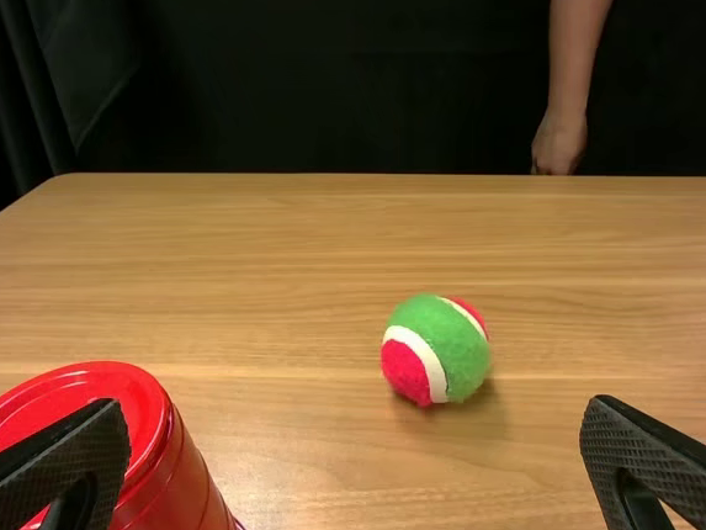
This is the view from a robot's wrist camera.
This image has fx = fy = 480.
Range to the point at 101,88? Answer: 64.0 centimetres.
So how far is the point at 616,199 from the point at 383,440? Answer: 43.4 centimetres.
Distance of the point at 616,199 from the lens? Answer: 55.0 centimetres.
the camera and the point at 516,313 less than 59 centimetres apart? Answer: Yes.
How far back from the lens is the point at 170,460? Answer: 14.5 centimetres.
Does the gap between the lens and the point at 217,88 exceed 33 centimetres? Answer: Yes.
